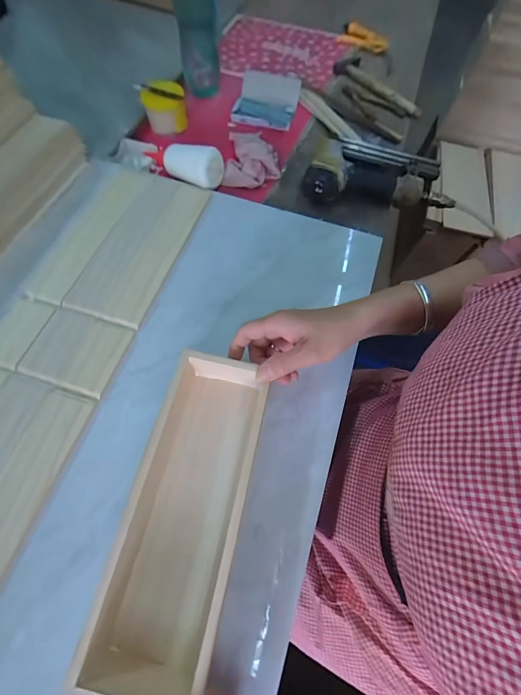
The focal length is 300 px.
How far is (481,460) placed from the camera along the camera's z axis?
0.15 m

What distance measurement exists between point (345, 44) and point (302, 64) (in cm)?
14.7

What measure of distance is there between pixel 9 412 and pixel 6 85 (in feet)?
1.60

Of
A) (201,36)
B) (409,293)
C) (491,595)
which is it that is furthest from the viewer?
(201,36)

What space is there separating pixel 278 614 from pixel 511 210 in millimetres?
1023

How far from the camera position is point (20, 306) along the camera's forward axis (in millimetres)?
411

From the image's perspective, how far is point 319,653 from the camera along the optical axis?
1.167 feet

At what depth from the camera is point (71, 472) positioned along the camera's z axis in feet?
1.08

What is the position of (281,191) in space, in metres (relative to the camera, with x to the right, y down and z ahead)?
(0.038, -0.283, 0.548)

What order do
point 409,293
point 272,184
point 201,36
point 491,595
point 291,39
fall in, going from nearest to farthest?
1. point 491,595
2. point 409,293
3. point 272,184
4. point 201,36
5. point 291,39

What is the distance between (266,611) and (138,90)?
834 mm

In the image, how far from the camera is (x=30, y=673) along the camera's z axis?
0.857 feet

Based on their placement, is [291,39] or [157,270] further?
[291,39]

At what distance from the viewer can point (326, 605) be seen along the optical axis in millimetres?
348

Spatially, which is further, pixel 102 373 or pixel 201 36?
pixel 201 36

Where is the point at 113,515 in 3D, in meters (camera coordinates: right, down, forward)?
(-0.151, 0.172, 0.310)

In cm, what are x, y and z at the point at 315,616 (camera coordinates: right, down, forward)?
(6.5, 31.7, 35.6)

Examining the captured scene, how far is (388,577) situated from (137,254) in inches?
19.52

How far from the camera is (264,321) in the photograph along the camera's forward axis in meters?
0.32

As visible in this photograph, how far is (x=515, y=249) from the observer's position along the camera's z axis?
29.9cm

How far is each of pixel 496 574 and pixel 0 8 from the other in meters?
1.33

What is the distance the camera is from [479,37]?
1.981 ft

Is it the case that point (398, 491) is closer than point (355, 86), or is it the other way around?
point (398, 491)
